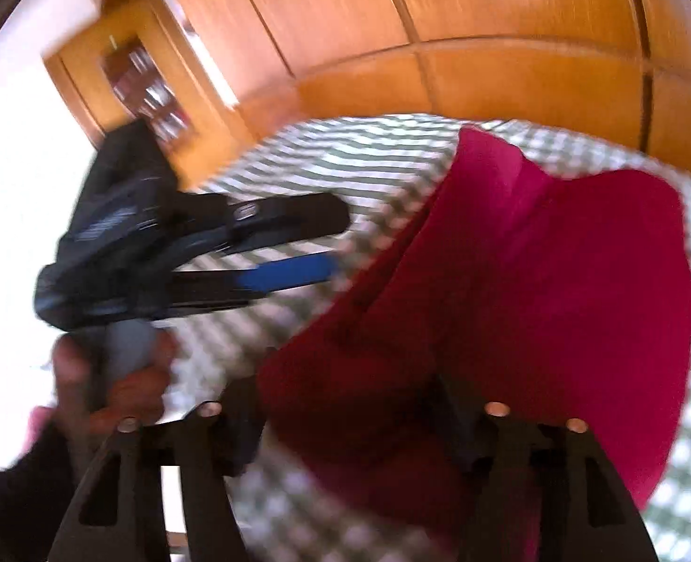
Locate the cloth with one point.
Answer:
[542,297]

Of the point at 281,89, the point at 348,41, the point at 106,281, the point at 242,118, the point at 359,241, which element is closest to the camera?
the point at 106,281

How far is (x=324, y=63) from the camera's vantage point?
0.52m

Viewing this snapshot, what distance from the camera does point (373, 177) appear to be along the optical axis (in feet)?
1.23

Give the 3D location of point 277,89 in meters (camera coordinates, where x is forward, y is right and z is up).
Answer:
(0.681, -0.197, 0.543)

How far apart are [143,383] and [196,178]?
2.14 metres

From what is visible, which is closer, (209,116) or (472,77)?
(472,77)

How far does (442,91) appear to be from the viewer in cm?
42.3

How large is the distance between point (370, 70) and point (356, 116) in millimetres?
125

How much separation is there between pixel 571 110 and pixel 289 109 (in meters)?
0.72

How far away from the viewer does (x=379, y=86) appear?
0.50m

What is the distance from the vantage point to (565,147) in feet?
0.82

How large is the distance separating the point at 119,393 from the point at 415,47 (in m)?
0.59

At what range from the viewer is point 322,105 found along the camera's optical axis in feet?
2.11

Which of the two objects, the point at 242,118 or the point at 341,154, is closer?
the point at 341,154

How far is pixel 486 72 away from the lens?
33.8 cm

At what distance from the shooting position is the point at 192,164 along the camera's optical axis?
6.086 feet

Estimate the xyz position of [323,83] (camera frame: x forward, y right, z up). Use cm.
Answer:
(57.6, -5.5, 47.0)
